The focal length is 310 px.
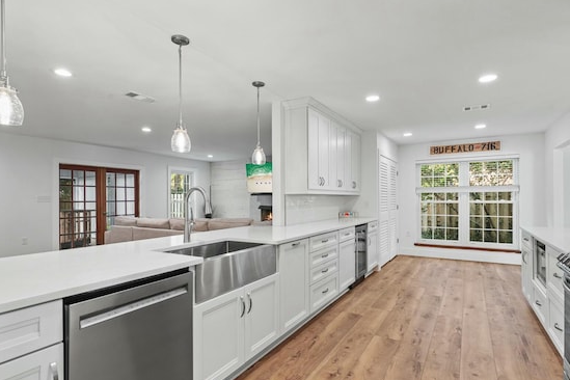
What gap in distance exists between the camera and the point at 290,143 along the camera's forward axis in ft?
12.2

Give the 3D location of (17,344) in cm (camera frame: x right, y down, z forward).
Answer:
(-90, 52, 105)

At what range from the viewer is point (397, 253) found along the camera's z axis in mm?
6398

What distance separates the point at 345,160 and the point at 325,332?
2.63m

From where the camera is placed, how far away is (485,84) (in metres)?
3.13

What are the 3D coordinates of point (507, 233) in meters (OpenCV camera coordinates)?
(4.09, 0.80, 5.69)

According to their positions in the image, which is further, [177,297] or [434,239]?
[434,239]

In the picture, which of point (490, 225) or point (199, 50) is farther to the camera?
point (490, 225)

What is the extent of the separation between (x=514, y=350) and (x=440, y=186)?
4.26 meters

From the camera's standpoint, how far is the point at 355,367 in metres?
2.21

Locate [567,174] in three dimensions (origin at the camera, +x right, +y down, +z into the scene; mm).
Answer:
(4146, -216, 4566)

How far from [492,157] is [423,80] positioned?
3662 mm

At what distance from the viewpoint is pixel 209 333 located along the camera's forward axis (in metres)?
1.79

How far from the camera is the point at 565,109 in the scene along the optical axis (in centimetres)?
395

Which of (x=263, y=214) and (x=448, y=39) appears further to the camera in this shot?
(x=263, y=214)

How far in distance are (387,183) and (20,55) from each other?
5222 millimetres

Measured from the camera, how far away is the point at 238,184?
9195 mm

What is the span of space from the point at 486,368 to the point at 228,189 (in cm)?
792

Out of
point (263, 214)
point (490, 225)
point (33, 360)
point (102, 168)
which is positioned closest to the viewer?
point (33, 360)

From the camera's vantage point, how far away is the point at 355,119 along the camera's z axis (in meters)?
4.60

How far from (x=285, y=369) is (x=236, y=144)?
5.18m

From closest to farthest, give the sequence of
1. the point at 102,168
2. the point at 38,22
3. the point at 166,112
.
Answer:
the point at 38,22 → the point at 166,112 → the point at 102,168

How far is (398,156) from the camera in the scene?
258 inches
